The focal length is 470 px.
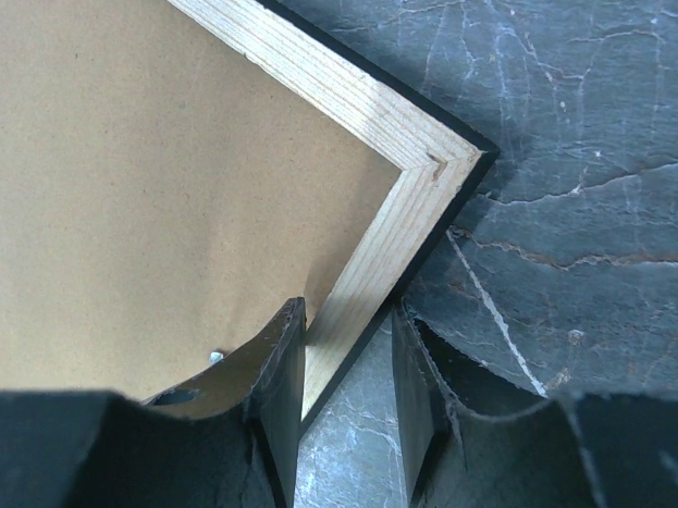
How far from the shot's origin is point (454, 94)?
0.129 m

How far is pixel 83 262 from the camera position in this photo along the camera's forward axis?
219mm

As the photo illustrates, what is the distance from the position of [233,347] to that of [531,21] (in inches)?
5.77

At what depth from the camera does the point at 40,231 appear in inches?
9.12

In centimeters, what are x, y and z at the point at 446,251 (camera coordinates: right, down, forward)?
(3.2, -0.1, 14.0)

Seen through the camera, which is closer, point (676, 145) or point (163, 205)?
point (676, 145)

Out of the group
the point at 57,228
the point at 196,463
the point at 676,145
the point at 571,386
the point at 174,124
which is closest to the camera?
the point at 196,463

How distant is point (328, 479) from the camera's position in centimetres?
18.6

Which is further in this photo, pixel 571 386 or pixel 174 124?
pixel 174 124

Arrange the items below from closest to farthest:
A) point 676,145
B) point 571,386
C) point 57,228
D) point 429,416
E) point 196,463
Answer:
point 196,463 < point 429,416 < point 676,145 < point 571,386 < point 57,228

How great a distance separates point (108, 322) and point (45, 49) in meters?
0.120

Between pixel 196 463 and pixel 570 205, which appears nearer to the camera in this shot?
pixel 196 463

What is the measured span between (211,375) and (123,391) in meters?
0.169

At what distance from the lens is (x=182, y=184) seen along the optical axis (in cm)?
17.6

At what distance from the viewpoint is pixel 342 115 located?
130mm

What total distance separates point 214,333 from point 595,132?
0.147m

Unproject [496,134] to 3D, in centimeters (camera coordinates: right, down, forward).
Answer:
(4.3, -3.3, 12.6)

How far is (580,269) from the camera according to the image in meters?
0.122

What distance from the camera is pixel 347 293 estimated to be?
146mm

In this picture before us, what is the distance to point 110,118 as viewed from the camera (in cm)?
18.8

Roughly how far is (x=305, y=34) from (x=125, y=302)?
14.3 centimetres

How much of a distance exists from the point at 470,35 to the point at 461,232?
0.054 metres

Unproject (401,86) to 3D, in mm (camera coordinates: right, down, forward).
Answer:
(17, -46, 129)
